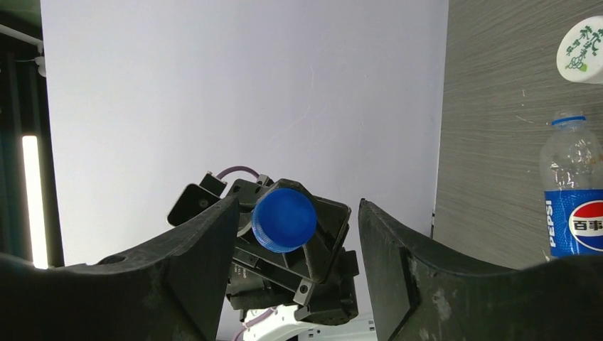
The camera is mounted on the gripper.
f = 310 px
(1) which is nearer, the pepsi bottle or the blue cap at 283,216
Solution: blue cap
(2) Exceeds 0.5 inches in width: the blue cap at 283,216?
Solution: yes
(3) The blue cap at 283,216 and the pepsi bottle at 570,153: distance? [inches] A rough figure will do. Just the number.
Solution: 15
